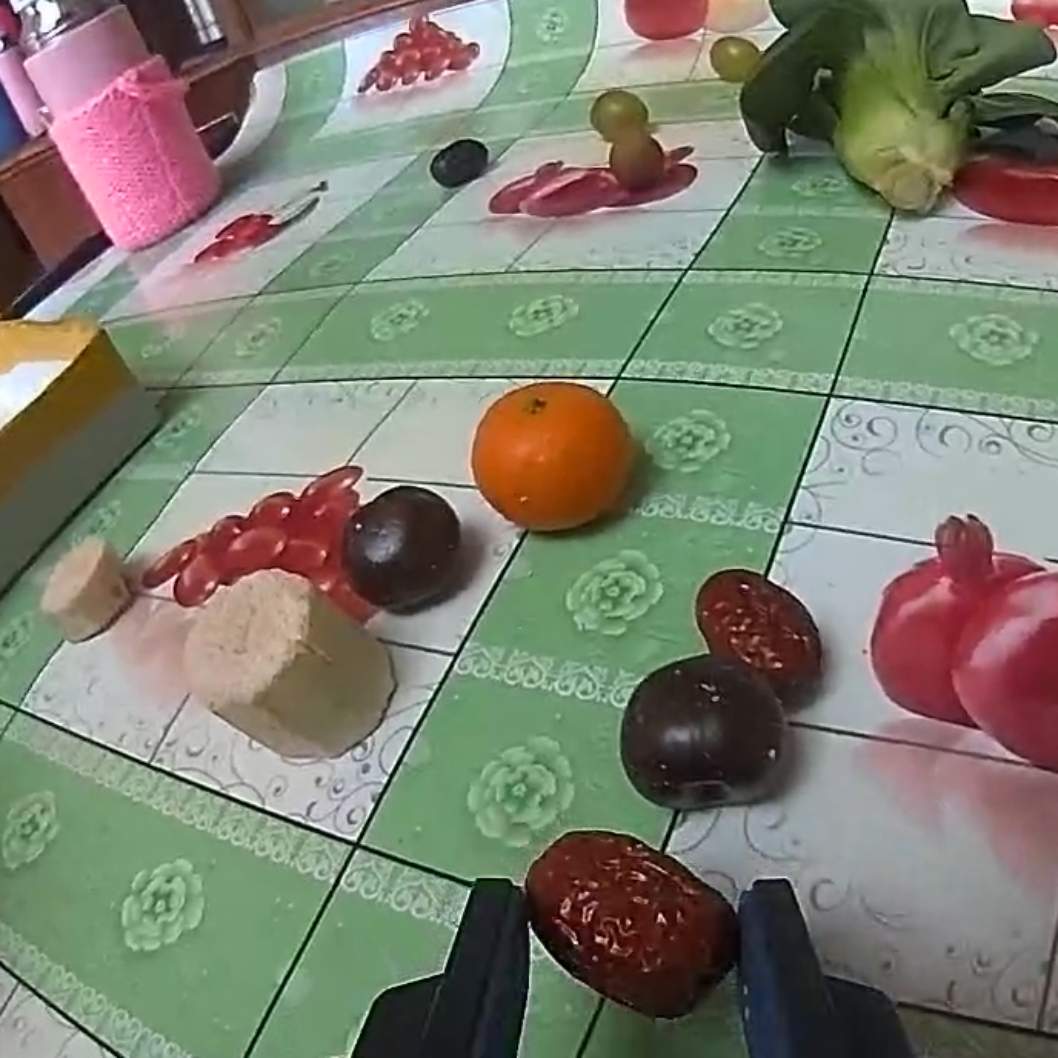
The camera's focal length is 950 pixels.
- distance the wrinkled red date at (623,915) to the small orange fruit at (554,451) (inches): 4.3
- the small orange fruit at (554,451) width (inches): 1.4
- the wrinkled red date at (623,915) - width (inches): 0.8
